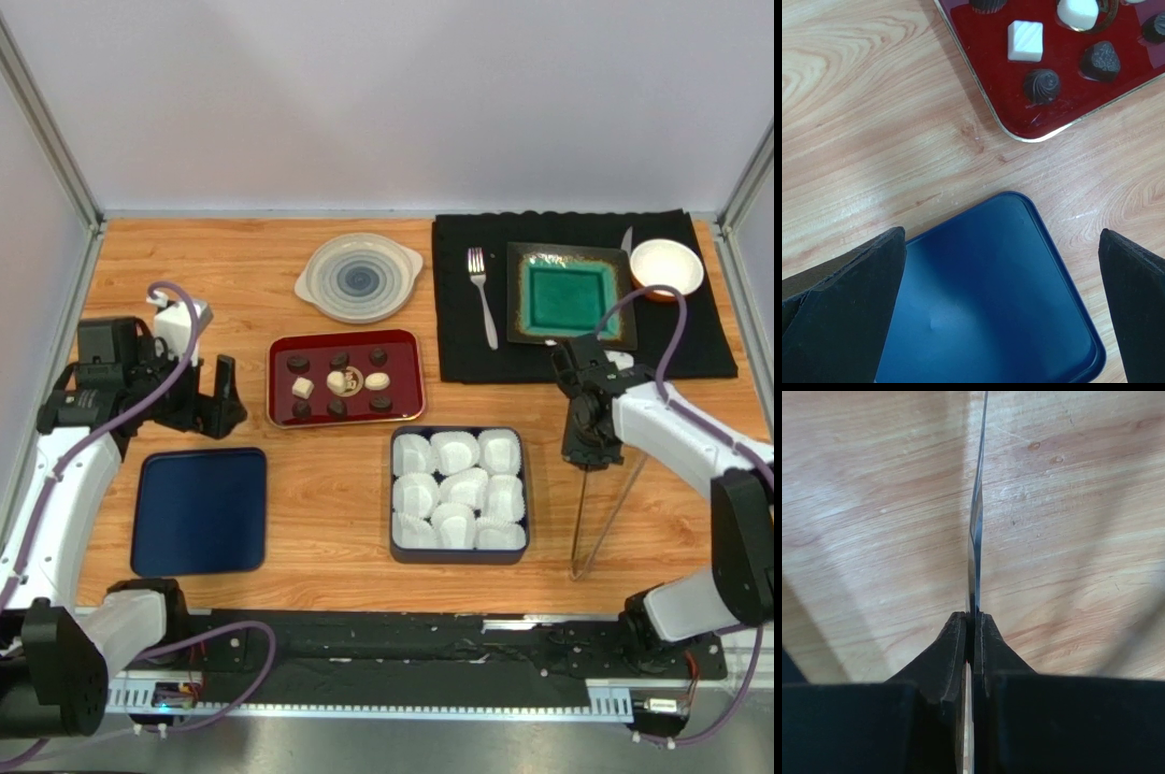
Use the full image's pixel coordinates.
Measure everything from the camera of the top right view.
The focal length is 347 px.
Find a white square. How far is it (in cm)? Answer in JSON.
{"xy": [1025, 41], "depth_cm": 26.5}
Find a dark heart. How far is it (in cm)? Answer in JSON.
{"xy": [1099, 60], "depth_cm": 27.7}
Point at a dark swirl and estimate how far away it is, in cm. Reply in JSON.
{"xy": [1042, 84], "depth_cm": 26.9}
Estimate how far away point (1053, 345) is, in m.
0.30
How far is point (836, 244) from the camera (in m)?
0.27
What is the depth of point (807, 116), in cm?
25.8
